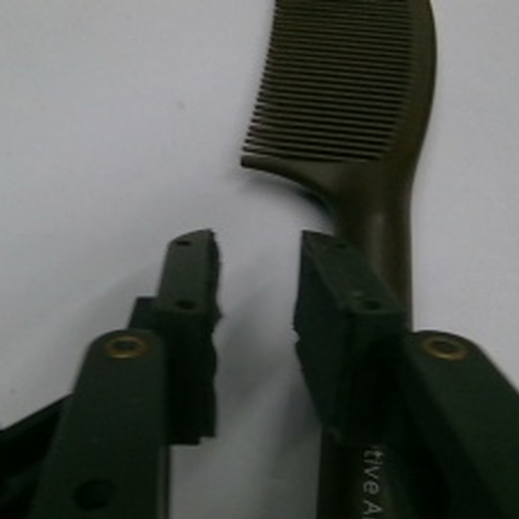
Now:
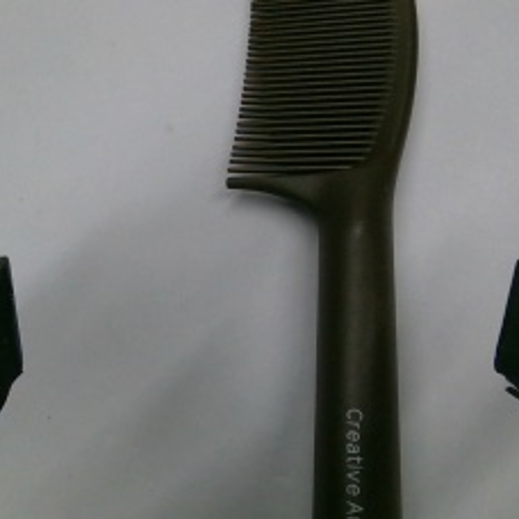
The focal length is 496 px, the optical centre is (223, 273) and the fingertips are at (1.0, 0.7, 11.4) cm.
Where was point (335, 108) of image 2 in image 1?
[356, 104]
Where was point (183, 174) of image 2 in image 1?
[192, 149]
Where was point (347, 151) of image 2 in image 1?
[365, 146]
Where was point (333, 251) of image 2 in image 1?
[352, 236]
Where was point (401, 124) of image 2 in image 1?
[421, 127]
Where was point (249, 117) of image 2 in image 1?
[268, 102]
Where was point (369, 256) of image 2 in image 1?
[391, 245]
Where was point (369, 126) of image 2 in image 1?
[388, 126]
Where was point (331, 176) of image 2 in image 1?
[349, 166]
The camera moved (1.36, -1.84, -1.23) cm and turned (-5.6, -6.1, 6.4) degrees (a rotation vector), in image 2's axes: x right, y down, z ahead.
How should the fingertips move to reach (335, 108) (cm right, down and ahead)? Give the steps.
Match in image 1: (356, 104)
Lens distortion: small
Corrected for the turn = (356, 104) rotated by (5.6, 6.1, -6.4) degrees = (397, 23)
Shift in y = 23 - 108 = -85 px
Pixels from centre = 23 - 273 = -250 px
Depth = (focal length * move down - pixels from centre * move ahead) / shift = (496 * (-1.84) - (-250) * (-1.23)) / (-85) = (-912.64 - 307.5) / (-85) = -1220.14 / (-85) = 14.4 cm
Right of the camera = (x - centre x) * depth / focal length = (335 - 223) * 14.4 / 496 = 3.3 cm
Down from the camera = (y - centre y) * depth / focal length = (108 - 273) * 14.4 / 496 = -4.8 cm
Offset = (right, down, depth) - fingertips = (3.3, -4.8, 14.4) - (1.0, 0.7, 11.4) = (2.3, -5.5, 3.0) cm
Between the fingers? no
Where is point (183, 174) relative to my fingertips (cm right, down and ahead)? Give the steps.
Match in image 1: (192, 149)
Lens distortion: small
Corrected for the turn = (192, 149) rotated by (5.6, 6.1, -6.4) degrees = (228, 98)
Shift in y = 98 - 174 = -76 px
Pixels from centre = 98 - 273 = -175 px
Depth = (focal length * move down - pixels from centre * move ahead) / shift = (496 * (-1.84) - (-175) * (-1.23)) / (-76) = (-912.64 - 215.25) / (-76) = -1127.89 / (-76) = 14.8 cm
Right of the camera = (x - centre x) * depth / focal length = (183 - 223) * 14.8 / 496 = -1.2 cm
Down from the camera = (y - centre y) * depth / focal length = (174 - 273) * 14.8 / 496 = -3.0 cm
Offset = (right, down, depth) - fingertips = (-1.2, -3.0, 14.8) - (1.0, 0.7, 11.4) = (-2.2, -3.7, 3.4) cm
Between the fingers? no
